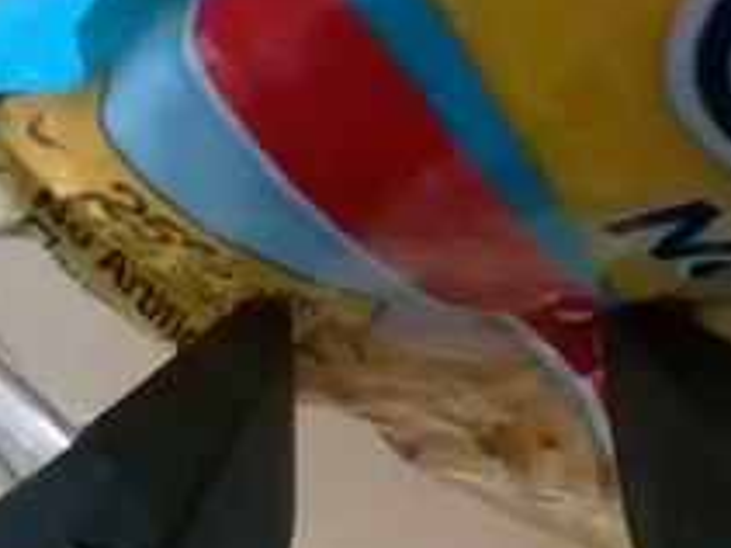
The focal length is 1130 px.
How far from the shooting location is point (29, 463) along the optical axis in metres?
0.22

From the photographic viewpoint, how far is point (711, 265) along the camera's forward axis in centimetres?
8.8

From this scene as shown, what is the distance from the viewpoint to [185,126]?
0.269 ft

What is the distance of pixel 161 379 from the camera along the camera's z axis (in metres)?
0.09

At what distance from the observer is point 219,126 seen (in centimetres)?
8.1

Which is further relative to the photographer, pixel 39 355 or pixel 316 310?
pixel 39 355

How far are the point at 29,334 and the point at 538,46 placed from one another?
16.2cm

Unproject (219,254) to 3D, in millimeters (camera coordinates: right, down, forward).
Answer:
(-12, -2, 93)

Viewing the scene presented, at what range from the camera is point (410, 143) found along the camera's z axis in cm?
7.9

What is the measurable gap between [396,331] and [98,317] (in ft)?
0.40

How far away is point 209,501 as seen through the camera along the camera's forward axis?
6.9 cm

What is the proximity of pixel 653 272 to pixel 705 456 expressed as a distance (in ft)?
0.05

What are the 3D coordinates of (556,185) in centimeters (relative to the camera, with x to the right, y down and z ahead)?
(1.4, -0.6, 8.1)

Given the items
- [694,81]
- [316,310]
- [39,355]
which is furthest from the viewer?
[39,355]

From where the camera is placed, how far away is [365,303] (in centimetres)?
9.7

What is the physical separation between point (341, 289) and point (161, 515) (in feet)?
0.11

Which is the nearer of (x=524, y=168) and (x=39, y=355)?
(x=524, y=168)

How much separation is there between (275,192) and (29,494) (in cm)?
2.8

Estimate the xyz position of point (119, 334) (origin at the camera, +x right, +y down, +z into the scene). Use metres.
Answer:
(-0.045, 0.011, 0.211)

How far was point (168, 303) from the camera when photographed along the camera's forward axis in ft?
0.33

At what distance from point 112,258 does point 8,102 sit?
17mm

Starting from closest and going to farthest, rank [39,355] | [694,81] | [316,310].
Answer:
[694,81]
[316,310]
[39,355]
